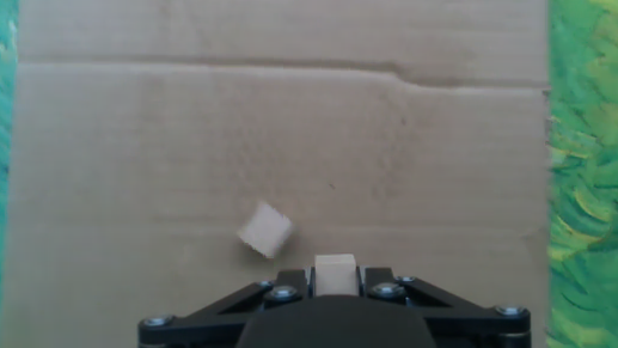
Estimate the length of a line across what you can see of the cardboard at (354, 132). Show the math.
True size ≈ 29.3 cm
Edges: (14, 132), (544, 132)
Apparent size = 544 - 14 = 530 px
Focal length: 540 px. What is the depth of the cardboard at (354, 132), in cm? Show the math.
Distance from the camera = focal length × true size / apparent size = 540 × 29.3 / 530 = 29.9 cm
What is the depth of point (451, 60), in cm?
31.0
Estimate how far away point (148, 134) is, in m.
0.30
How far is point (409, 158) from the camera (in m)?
0.30
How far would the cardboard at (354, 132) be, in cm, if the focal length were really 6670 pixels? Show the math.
Distance from the camera = focal length × true size / apparent size = 6670 × 29.3 / 530 = 368.7 cm
